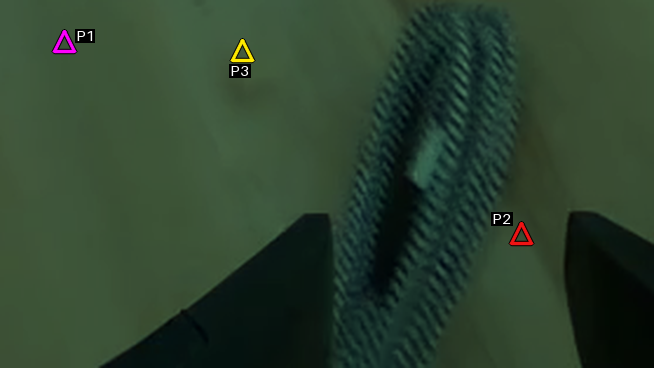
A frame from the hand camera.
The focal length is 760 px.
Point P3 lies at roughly 0.152 m from the camera.
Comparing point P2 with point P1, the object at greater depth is point P1.
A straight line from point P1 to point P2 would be 0.103 m long.
